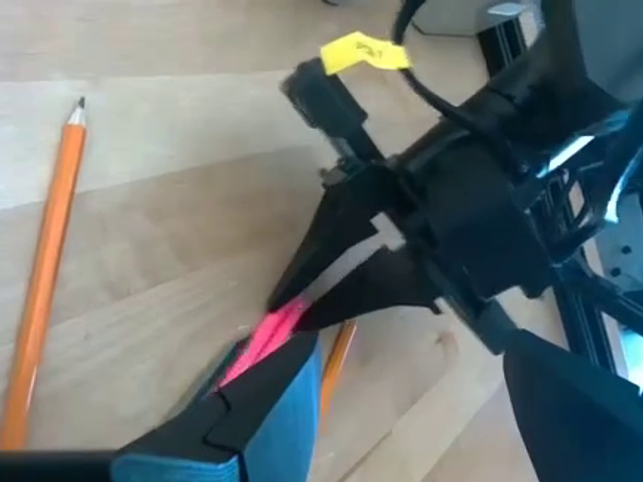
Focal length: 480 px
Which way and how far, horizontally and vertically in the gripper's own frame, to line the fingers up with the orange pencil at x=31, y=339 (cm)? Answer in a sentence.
It's 13.6 centimetres left and 2.8 centimetres down in the gripper's frame.
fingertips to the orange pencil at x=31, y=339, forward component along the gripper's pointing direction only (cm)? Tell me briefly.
Approx. 5.9 centimetres.
